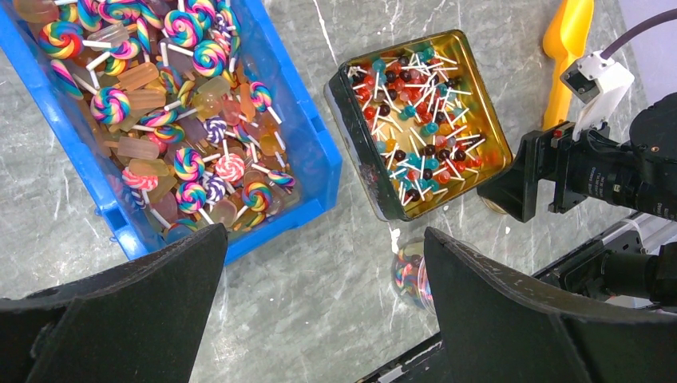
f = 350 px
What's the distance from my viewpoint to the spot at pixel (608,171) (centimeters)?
31.9 centimeters
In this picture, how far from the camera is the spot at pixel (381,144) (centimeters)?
38.5 centimeters
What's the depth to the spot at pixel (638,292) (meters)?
0.472 meters
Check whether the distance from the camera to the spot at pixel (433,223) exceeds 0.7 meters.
no
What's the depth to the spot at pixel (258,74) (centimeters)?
27.6 centimeters
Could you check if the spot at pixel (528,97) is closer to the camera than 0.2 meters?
no
